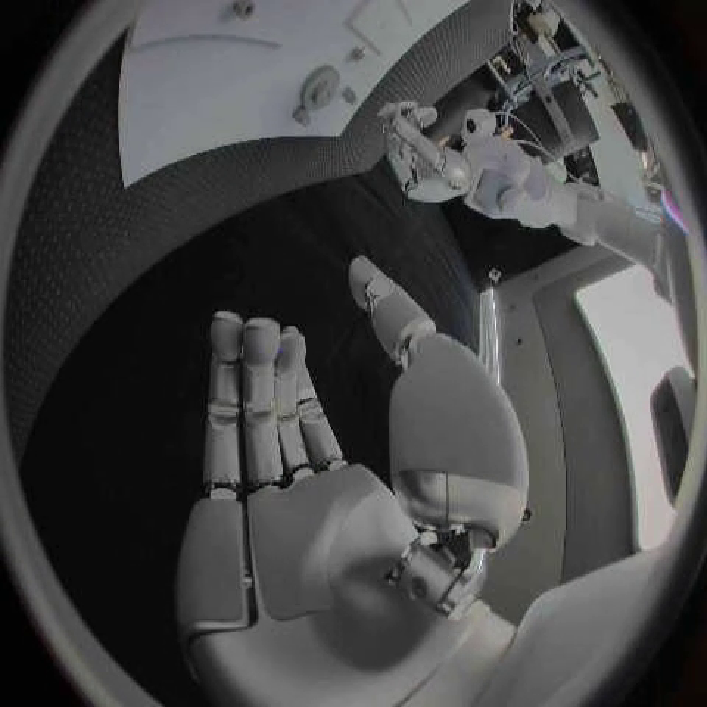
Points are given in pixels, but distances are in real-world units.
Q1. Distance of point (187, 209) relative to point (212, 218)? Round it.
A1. About 7cm.

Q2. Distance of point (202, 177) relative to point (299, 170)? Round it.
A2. About 24cm.

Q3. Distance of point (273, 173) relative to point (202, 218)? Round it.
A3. About 14cm.

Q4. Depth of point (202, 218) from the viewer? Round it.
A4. Approximately 23cm.

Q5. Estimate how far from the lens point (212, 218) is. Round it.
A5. 25cm.

